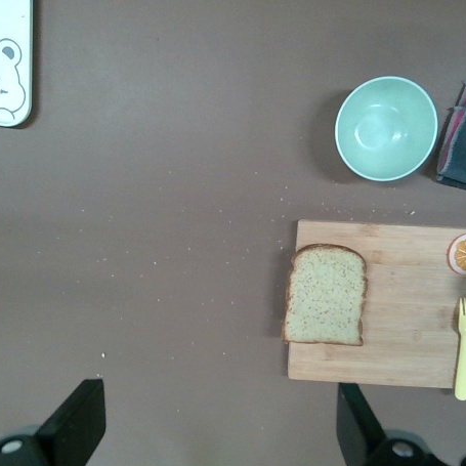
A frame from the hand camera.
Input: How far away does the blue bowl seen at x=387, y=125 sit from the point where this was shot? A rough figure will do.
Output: 50 cm
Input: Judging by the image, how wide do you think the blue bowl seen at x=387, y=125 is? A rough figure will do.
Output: 12 cm
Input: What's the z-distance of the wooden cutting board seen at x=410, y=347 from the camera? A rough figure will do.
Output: 57 cm
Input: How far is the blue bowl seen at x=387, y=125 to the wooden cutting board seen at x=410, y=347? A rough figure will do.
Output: 31 cm
